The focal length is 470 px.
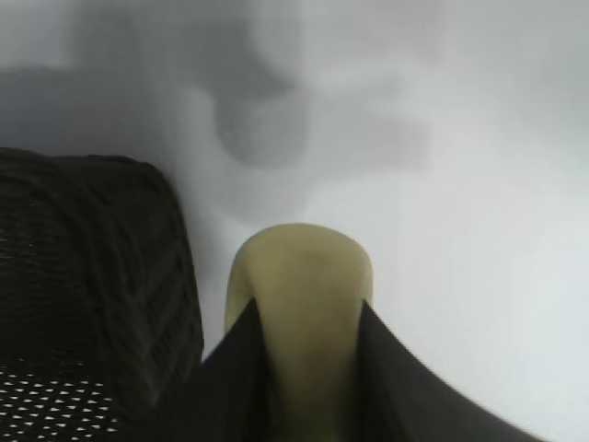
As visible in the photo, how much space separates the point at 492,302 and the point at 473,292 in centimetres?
1.2

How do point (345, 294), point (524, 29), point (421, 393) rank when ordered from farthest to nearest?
point (524, 29)
point (345, 294)
point (421, 393)

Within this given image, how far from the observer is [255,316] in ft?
0.343

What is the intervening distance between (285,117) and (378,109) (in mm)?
52

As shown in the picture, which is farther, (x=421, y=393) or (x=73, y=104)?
(x=73, y=104)

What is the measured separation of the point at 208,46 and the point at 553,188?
0.663 ft

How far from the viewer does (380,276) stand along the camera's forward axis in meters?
0.277

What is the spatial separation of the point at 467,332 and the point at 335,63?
0.554ft

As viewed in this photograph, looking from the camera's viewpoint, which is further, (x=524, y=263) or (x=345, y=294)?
(x=524, y=263)

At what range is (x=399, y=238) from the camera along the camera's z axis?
10.64 inches

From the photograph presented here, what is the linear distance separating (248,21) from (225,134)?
0.064 meters

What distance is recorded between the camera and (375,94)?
257 mm

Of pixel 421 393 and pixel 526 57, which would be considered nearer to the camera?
pixel 421 393

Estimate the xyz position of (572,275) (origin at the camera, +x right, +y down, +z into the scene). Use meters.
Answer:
(0.147, 0.035, 0.255)

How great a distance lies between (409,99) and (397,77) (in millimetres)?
14

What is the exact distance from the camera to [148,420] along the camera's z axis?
0.071 meters

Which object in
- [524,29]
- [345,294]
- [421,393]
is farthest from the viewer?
[524,29]

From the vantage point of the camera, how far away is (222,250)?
29.5cm

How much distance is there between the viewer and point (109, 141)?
29.4 centimetres

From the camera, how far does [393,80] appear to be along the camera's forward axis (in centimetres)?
25.4

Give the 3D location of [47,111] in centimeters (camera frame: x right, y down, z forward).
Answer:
(-15.6, -6.2, 29.8)

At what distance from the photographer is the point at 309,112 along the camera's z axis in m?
0.264

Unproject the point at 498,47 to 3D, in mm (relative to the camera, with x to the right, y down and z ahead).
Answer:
(101, -82, 240)
